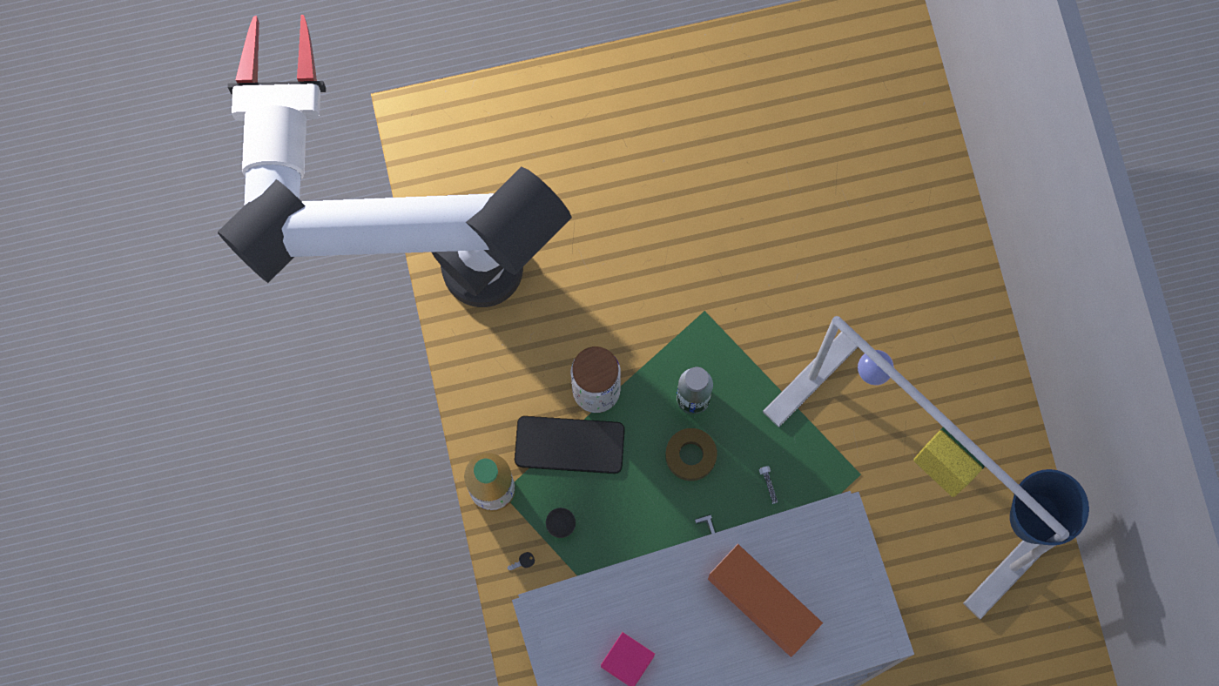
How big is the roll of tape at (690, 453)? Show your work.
True size: about 6.8 cm
Opposite edges: (690, 428), (690, 480)
Apparent size = 480 - 428 = 52 px
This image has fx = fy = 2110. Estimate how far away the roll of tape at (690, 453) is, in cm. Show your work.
Distance from the camera = focal length * true size / apparent size = 2110 * 6.8 / 52 = 275.9 cm
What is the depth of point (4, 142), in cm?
389.0
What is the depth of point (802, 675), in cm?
217.7
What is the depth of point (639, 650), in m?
2.14
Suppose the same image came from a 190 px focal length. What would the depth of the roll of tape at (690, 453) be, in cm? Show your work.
Distance from the camera = focal length * true size / apparent size = 190 * 6.8 / 52 = 24.8 cm
